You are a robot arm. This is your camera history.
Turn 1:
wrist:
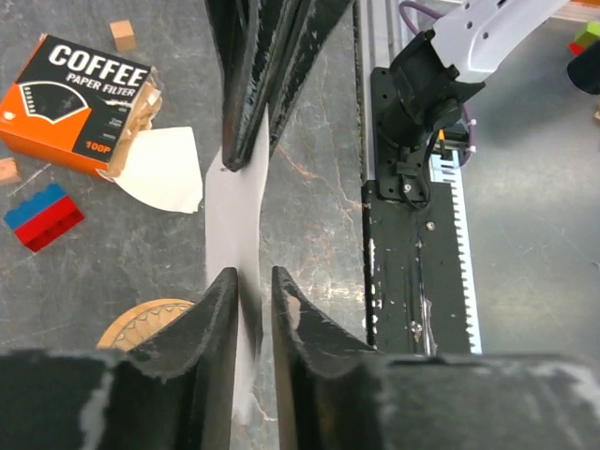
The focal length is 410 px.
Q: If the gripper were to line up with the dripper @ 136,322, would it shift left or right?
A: Confirmed: left.
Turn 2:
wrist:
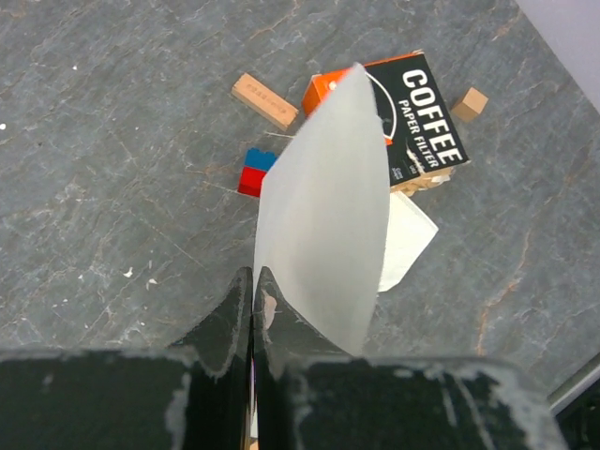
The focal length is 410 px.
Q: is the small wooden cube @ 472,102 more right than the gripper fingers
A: Yes.
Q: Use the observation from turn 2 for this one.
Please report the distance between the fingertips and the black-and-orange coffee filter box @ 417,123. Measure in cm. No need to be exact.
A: Close to 34 centimetres.
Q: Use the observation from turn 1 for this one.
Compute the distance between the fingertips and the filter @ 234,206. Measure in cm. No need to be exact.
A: Around 3 centimetres, I'd say.
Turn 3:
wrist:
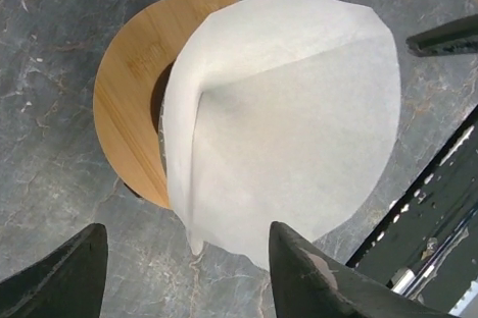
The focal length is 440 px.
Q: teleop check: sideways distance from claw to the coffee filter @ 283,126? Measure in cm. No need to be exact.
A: Maybe 4 centimetres to the right.
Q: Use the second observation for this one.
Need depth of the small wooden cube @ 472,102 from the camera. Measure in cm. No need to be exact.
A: It's 47 centimetres away.
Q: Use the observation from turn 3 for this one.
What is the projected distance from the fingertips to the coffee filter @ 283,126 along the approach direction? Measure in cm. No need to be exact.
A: It's 6 centimetres.
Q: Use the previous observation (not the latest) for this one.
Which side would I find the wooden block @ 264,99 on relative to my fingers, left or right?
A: Going by the photo, right.
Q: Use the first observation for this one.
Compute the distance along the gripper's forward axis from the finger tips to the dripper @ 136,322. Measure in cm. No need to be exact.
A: 7 centimetres in the pointing direction.
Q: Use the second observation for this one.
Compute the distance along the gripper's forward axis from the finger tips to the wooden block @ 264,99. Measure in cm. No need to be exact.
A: Roughly 31 centimetres ahead of the tips.
